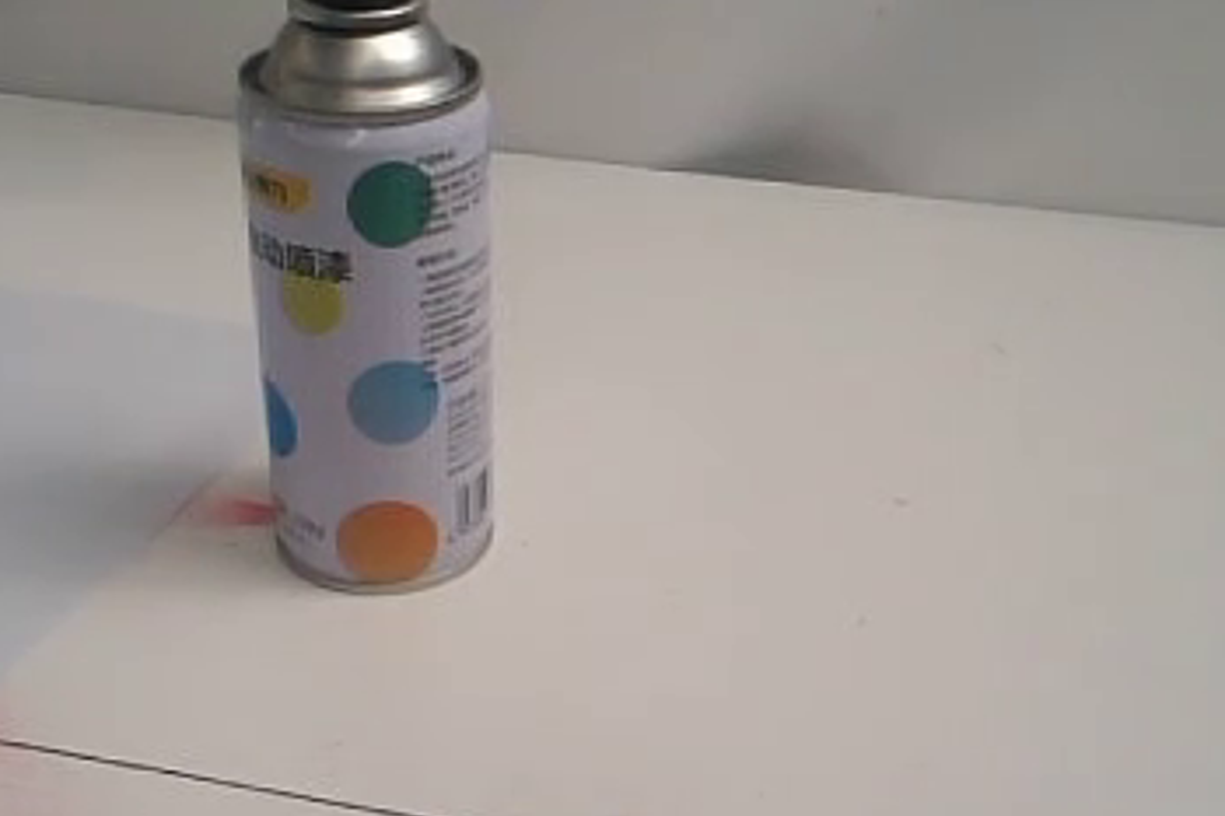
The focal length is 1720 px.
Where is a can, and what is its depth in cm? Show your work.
Pixel: (365, 320)
Endpoints: (250, 252), (491, 252)
Size in the image = 491 - 250 = 241 px
Physical size ~ 5.9 cm
Depth = focal length * physical size / size in the image = 1720 * 5.9 / 241 = 42.1 cm
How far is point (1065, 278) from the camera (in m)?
0.638
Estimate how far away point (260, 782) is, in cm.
40.1
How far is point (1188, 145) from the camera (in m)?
0.665
